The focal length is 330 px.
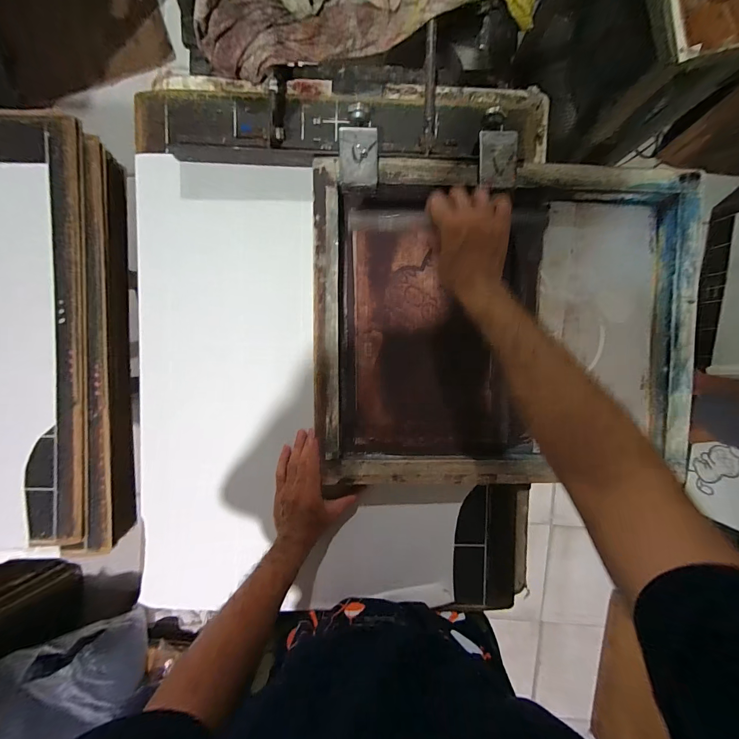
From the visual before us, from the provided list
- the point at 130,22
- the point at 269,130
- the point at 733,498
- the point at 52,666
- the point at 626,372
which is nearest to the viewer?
the point at 269,130

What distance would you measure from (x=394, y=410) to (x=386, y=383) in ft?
0.148

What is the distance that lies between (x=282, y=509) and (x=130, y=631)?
1091mm

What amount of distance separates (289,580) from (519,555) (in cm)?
36.7

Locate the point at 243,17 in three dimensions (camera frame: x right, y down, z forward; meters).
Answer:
(-0.165, -0.461, 0.434)

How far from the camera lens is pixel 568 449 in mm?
295

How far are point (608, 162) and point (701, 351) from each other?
746 mm

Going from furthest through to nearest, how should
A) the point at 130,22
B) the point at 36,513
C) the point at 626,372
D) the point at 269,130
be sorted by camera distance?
the point at 130,22, the point at 36,513, the point at 626,372, the point at 269,130

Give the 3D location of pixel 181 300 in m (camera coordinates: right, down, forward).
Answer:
(-0.294, -0.108, 0.518)

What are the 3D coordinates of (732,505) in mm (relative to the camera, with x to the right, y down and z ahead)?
(1212, 455, 1109)

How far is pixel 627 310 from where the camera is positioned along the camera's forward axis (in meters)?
0.539

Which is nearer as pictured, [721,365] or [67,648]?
[67,648]

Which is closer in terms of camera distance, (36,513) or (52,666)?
(36,513)

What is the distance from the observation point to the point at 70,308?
0.629 m

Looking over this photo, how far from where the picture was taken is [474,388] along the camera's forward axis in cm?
51.8

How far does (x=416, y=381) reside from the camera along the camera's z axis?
1.717 feet

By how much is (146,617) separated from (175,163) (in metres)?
1.399

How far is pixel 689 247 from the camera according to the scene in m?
0.486

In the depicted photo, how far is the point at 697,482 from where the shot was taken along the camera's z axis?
1.213 m

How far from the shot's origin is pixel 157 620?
1.183 m

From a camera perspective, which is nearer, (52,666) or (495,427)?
(495,427)

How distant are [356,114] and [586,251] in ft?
1.314

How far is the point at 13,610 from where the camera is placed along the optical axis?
111.6 cm
